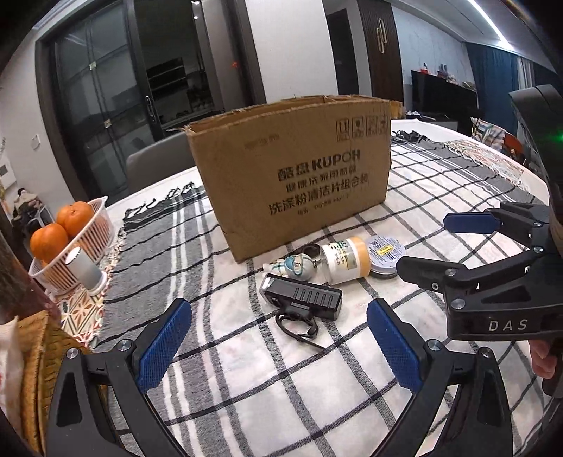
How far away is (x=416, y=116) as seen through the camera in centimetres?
214.3

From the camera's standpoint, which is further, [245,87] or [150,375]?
[245,87]

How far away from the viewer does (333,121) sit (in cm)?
18.7

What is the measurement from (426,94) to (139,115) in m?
3.719

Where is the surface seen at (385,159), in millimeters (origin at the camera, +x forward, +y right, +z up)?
(242, 137, 103)

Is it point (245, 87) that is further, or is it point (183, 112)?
point (183, 112)

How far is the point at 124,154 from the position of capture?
115.0cm

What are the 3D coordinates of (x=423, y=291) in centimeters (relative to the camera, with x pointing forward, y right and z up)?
(17.4, 14.2, -5.2)

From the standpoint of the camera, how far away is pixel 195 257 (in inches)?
10.60

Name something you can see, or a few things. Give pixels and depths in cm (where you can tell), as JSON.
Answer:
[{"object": "white basket", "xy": [94, 225], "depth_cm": 29.3}, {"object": "strap", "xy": [313, 332], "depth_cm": 15.8}, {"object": "round silver tin", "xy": [383, 256], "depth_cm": 19.6}, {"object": "orange cap", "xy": [360, 257], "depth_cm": 18.1}, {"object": "small white-and-teal figurine", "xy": [293, 265], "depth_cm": 20.4}, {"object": "woven yellow box", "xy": [38, 355]}]

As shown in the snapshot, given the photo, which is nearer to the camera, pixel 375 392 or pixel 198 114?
pixel 375 392

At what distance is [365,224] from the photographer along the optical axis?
263 millimetres

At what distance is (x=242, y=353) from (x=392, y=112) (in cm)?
296.2

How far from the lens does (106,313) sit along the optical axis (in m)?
0.210

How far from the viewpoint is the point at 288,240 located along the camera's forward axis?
25.7 centimetres

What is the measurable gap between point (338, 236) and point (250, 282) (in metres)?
0.117

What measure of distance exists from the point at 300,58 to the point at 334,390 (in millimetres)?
1686

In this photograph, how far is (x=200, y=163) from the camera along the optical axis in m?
0.168
